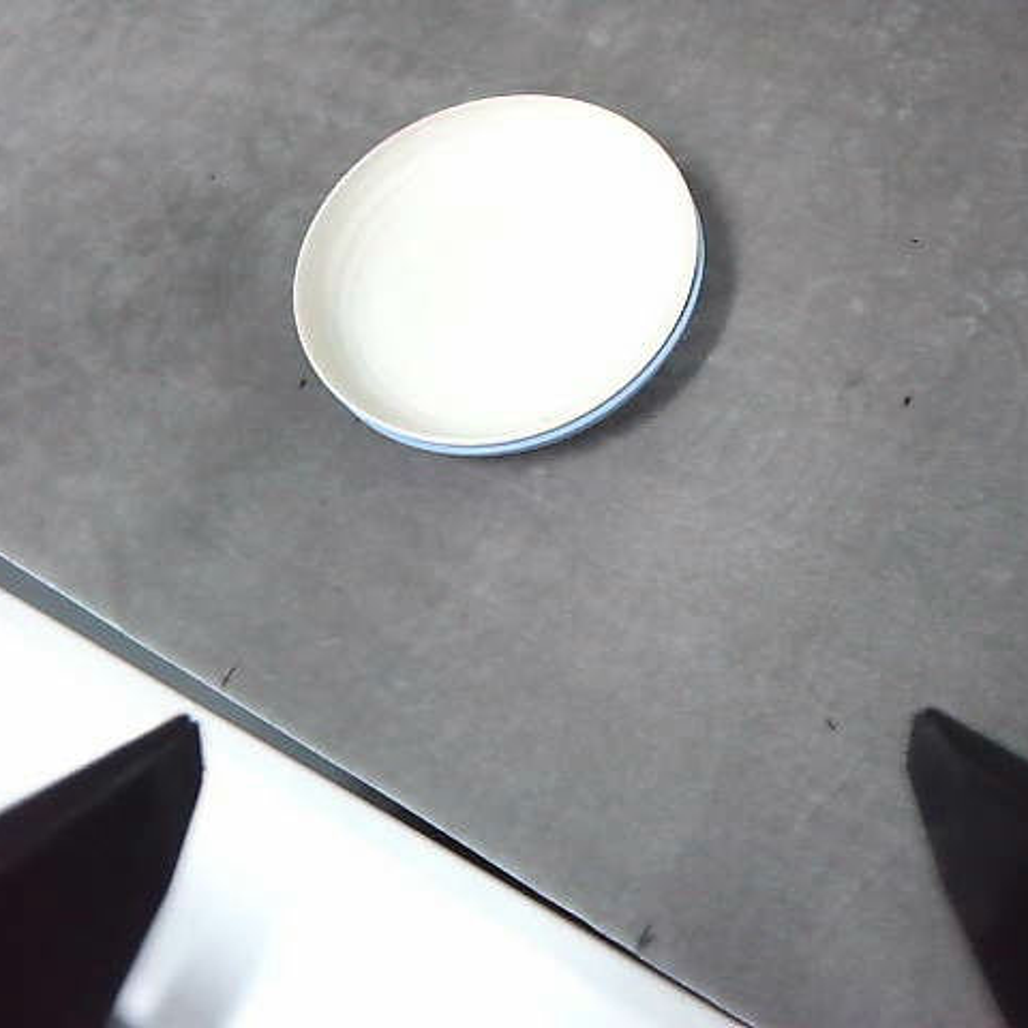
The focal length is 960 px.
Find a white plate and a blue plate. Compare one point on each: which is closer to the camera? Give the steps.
White plate: pixel (495, 266), depth ≈ 50.0 cm
Blue plate: pixel (654, 367), depth ≈ 44.3 cm
Compare the depths: 44.3 < 50.0
Closer to the camera: blue plate
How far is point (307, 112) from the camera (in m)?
0.603
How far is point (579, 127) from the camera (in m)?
0.500
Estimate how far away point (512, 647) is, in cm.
41.9
